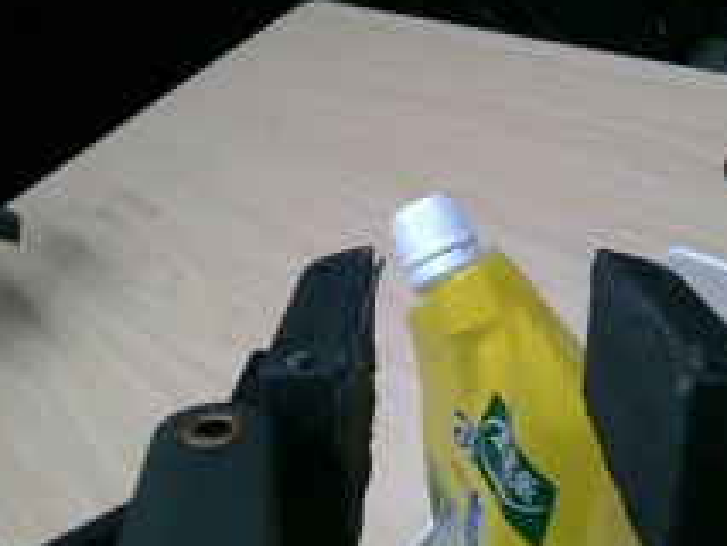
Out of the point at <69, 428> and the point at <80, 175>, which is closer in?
point at <69, 428>

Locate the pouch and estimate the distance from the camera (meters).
<503, 472>, 0.139 meters

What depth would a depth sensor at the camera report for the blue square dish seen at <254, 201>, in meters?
no blue square dish in this image

